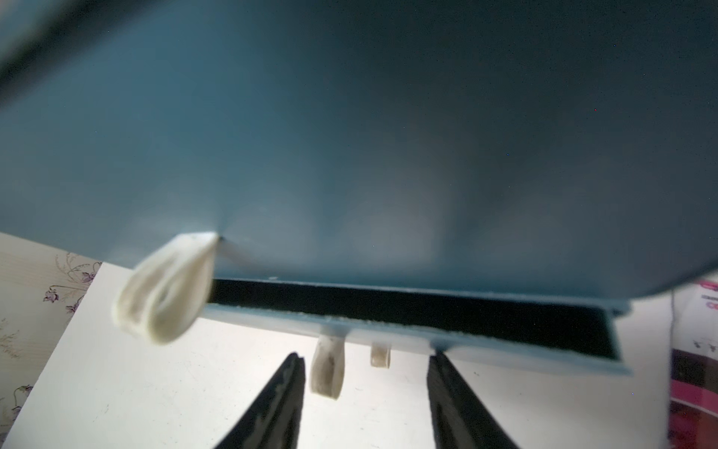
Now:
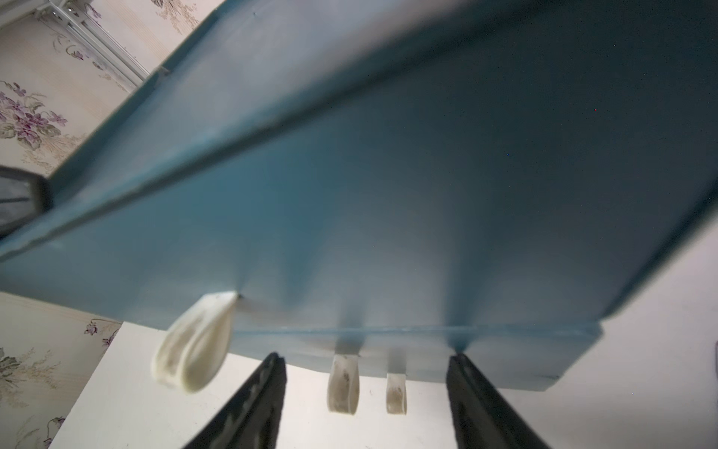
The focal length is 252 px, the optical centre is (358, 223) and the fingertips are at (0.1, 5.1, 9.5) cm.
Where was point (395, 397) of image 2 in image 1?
[380, 351]
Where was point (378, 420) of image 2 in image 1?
[362, 376]
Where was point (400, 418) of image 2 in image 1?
[383, 371]
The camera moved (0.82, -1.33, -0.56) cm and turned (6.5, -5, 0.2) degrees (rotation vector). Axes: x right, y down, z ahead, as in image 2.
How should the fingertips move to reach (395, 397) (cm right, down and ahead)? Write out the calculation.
Match in image 1: (380, 351)
Lens distortion: small, but non-square pixels can throw off triangulation
Depth by eye ≈ 16.3 cm
Right of the camera ≈ 2.4 cm
Down from the camera ≈ 10.5 cm
From the fingertips = (right, down, depth) - fingertips = (2.4, 10.5, 16.3) - (0.1, 5.1, 9.5) = (2.3, 5.4, 6.8) cm
If I closed now, would that point be between the fingertips? no
